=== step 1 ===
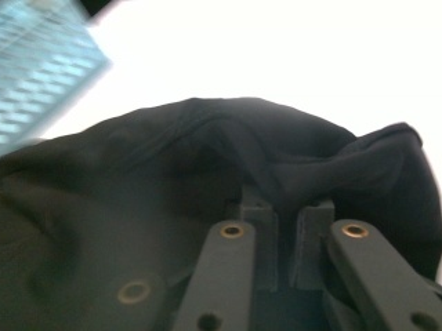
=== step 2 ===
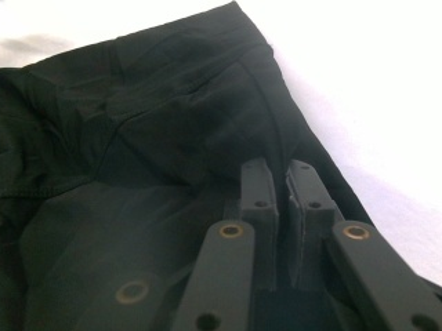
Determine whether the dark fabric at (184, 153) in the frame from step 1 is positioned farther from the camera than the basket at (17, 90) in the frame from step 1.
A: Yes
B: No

B

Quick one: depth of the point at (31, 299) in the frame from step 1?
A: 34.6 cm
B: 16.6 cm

B

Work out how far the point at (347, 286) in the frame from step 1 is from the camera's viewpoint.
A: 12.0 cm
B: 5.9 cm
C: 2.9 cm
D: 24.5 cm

B

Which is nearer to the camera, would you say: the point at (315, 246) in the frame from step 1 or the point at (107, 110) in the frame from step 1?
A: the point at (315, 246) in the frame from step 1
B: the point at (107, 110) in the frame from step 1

A

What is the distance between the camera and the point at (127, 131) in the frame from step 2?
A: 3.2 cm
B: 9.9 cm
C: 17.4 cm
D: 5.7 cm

C

